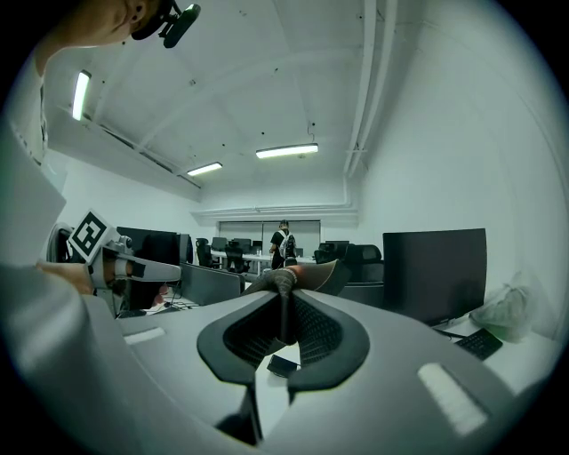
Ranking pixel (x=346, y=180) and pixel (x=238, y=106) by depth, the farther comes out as pixel (x=346, y=180).
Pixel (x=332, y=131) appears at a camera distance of 2.30 m.
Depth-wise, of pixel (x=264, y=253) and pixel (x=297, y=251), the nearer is pixel (x=297, y=251).
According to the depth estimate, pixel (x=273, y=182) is 3.82 m from the camera.
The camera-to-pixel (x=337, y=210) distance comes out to 3.33 m.
